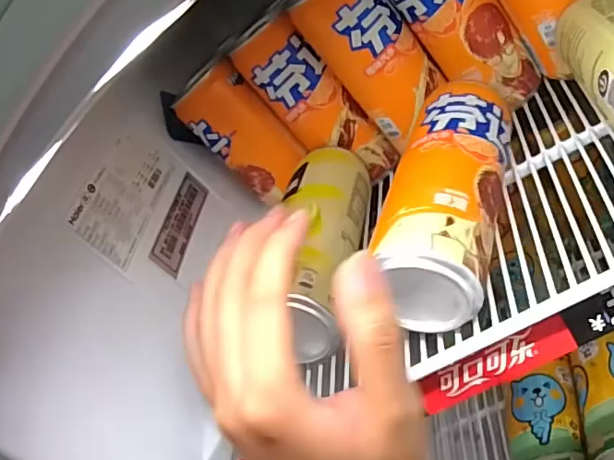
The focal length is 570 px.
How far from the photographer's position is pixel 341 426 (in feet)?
0.653

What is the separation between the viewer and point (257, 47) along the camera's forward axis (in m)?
0.366

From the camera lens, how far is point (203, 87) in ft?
1.276

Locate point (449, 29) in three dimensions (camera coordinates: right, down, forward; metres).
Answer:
(0.078, -0.126, 0.330)

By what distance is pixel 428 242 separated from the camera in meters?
0.232

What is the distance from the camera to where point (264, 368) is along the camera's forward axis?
204mm

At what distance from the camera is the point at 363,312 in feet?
0.659

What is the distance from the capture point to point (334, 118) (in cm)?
39.0

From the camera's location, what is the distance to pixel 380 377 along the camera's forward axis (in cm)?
20.0

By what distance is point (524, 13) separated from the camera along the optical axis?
1.054 feet
